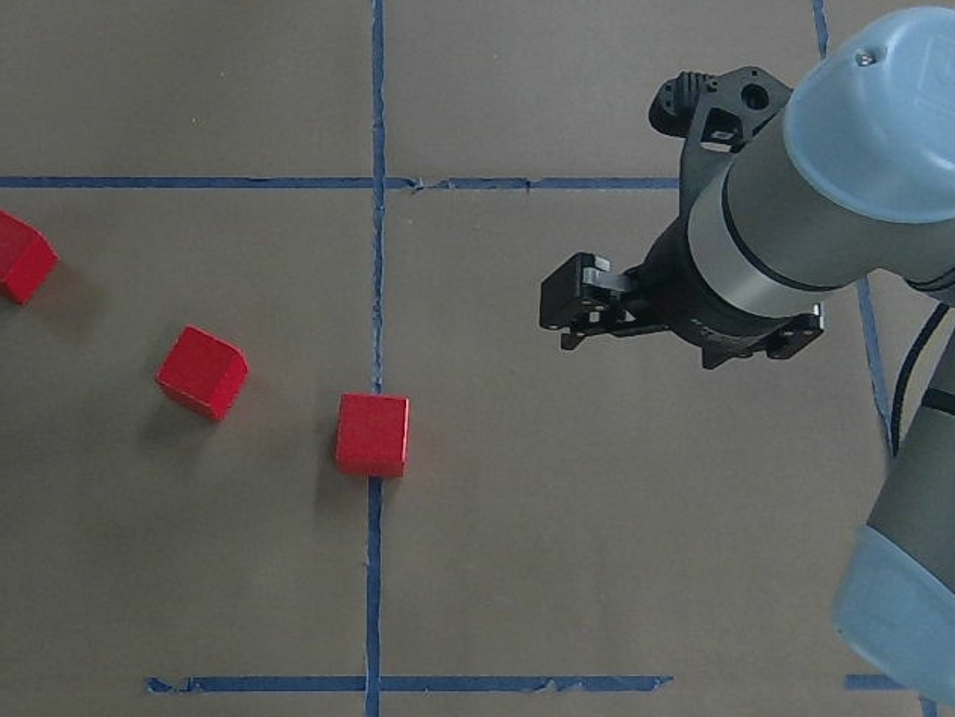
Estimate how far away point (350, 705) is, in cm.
74.9
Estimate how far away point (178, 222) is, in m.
0.888
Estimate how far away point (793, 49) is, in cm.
94.7
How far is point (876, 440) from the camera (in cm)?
82.2
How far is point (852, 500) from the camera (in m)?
0.802
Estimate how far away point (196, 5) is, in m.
0.964
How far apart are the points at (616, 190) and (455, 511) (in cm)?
30.7
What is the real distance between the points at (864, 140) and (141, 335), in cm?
61.3
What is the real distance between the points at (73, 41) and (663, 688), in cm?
72.3
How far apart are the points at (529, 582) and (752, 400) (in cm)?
22.8
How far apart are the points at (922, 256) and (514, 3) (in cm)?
62.9
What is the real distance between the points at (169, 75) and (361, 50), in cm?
17.2
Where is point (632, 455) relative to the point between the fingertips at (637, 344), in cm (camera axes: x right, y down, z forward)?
2.9, 9.0, 14.8
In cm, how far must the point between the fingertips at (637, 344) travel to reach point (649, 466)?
18.0
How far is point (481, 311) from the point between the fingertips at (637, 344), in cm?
21.0
